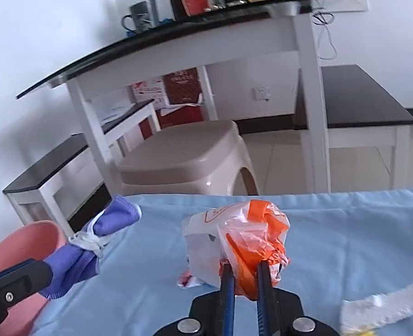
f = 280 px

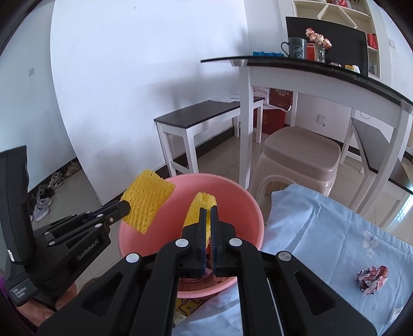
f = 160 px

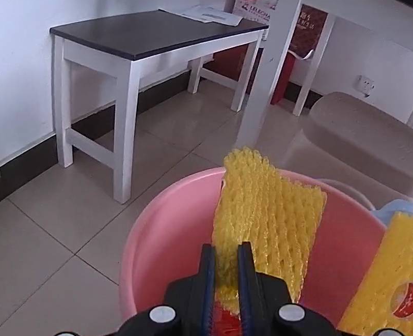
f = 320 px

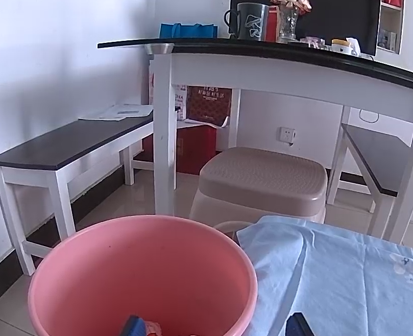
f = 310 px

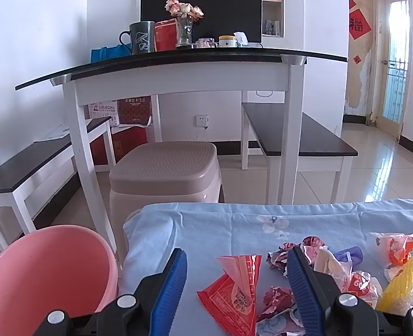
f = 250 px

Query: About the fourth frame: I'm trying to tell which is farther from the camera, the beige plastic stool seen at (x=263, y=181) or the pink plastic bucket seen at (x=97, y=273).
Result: the beige plastic stool
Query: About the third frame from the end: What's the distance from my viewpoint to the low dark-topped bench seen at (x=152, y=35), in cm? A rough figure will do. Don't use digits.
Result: eighty-one centimetres
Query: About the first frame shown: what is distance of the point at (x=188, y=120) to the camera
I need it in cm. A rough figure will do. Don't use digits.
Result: one hundred eighty-five centimetres
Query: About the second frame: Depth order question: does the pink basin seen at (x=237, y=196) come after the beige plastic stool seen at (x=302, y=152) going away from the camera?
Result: nope
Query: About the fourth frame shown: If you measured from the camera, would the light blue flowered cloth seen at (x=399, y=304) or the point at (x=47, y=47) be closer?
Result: the light blue flowered cloth seen at (x=399, y=304)
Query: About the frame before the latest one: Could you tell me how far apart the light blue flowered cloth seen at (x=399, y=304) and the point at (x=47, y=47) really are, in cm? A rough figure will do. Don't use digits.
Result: one hundred twenty-nine centimetres
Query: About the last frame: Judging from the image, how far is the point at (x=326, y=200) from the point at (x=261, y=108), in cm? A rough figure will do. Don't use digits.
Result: sixty-five centimetres
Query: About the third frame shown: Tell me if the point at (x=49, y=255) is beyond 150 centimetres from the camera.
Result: nope
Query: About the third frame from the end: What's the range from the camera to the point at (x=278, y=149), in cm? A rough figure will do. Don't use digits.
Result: one hundred thirty-nine centimetres
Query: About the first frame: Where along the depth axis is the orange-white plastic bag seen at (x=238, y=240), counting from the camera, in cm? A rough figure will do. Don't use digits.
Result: thirteen centimetres
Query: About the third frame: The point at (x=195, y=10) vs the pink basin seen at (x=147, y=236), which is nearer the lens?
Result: the pink basin seen at (x=147, y=236)
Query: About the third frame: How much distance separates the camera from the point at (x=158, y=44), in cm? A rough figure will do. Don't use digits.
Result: seventy-five centimetres
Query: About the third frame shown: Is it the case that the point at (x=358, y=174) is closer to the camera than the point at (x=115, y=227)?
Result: yep
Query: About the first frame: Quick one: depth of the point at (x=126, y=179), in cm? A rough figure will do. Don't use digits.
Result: sixty-eight centimetres
